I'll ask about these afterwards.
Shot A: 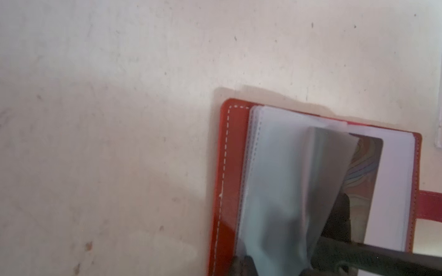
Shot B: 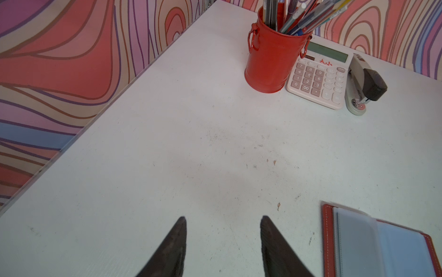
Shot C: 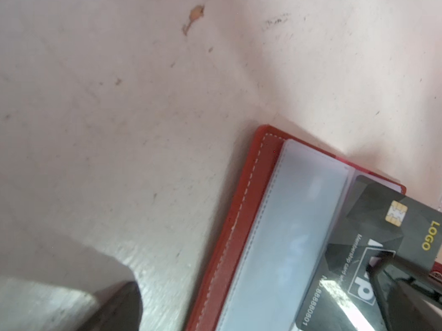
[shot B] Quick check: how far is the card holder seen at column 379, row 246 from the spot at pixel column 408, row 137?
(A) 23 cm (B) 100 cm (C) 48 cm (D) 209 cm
(A) 23 cm
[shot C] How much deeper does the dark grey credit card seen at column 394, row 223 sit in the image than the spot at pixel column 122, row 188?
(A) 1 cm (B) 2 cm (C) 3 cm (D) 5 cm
(D) 5 cm
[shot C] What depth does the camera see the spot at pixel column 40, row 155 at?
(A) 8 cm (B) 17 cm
(A) 8 cm
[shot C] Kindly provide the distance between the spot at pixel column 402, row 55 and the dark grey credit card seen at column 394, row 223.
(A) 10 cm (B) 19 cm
(A) 10 cm
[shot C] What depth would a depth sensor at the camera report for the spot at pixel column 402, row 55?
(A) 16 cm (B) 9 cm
(A) 16 cm
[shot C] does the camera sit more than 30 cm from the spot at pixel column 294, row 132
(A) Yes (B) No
(B) No
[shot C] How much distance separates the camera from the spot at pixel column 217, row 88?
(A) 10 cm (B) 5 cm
(A) 10 cm
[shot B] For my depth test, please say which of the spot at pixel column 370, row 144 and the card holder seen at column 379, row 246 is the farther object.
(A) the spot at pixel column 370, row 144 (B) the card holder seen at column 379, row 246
(A) the spot at pixel column 370, row 144
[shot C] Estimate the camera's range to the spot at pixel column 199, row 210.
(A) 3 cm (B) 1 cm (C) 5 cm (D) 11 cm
(D) 11 cm
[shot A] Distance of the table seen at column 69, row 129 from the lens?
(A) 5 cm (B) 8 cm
(B) 8 cm
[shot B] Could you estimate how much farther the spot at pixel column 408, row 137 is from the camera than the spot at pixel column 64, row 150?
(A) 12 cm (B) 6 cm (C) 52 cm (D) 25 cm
(B) 6 cm
